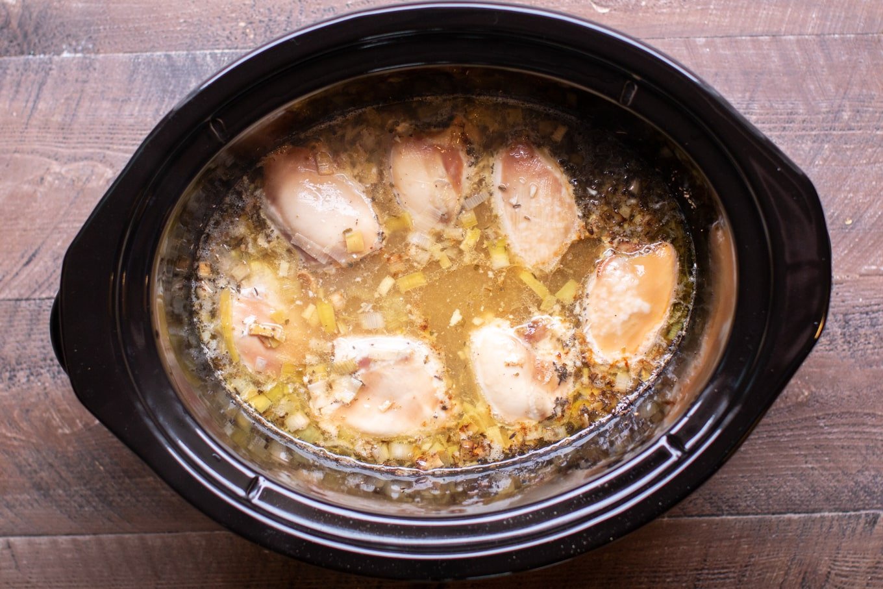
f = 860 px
Q: I'm curious how wide the raw chicken piece at (x=383, y=387) is. [mm] Tell me briefly.
A: Maybe 56 millimeters.
Q: Give me the direct distance from the raw chicken piece at (x=383, y=387) to the slow cooker handle at (x=56, y=332). [mm] Tell me briefly.
A: Around 172 millimeters, point to point.
Q: Say the depth of the raw chicken piece at (x=383, y=387). [mm] Tell me briefly.
A: 486 millimeters.
Q: What's the z-distance of the slow cooker handle at (x=56, y=332) from the camera, in mm? Tell me briefly.
A: 414 millimeters.
